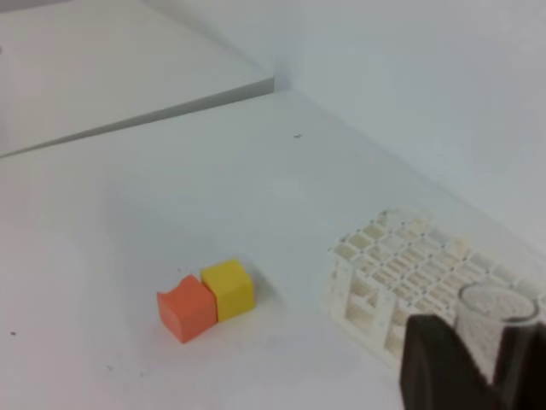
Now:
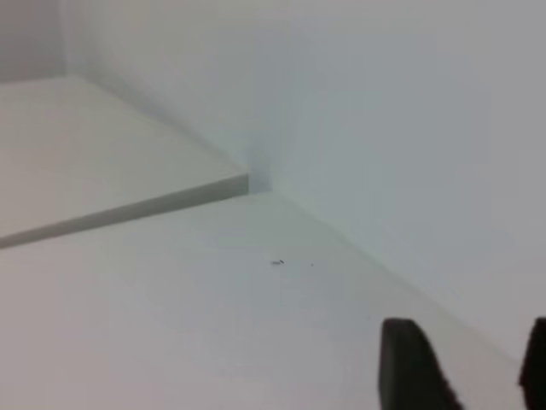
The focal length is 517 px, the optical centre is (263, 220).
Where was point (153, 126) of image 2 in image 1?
[198, 37]
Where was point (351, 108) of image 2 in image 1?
[346, 25]
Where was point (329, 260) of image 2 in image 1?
[331, 132]
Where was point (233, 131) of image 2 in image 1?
[263, 41]
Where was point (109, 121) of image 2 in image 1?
[164, 34]
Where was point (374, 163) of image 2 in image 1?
[360, 64]
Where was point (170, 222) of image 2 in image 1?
[223, 109]
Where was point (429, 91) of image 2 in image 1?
[392, 16]
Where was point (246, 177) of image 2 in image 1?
[273, 79]
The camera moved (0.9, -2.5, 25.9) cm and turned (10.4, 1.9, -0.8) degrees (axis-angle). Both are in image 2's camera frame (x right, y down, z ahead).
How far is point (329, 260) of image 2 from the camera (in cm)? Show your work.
In image 1: (331, 132)
Lens distortion: small
Without the rotation = (331, 132) rotated by (-10.4, -1.9, 0.8) degrees = (313, 228)
Disparity in y = 228 − 260 = -32 px
Pixels from centre = 228 − 220 = 8 px
Depth = (focal length × move down − pixels from centre × move ahead) ÷ disparity = (517 × (-2.5) − 8 × 25.9) ÷ (-32) = (-1292.5 − 207.2) ÷ (-32) = -1499.7 ÷ (-32) = 46.9 cm
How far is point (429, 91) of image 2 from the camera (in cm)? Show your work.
In image 1: (392, 16)
Lens distortion: small
Without the rotation = (392, 16) rotated by (-10.4, -1.9, 0.8) degrees = (370, 121)
Disparity in x = 370 − 429 = -59 px
Pixels from centre = 370 − 263 = 107 px
Depth = (focal length × move right − pixels from centre × move ahead) ÷ disparity = (517 × 0.9 − 107 × 25.9) ÷ (-59) = (465.3 − 2771.3) ÷ (-59) = -2306 ÷ (-59) = 39.1 cm
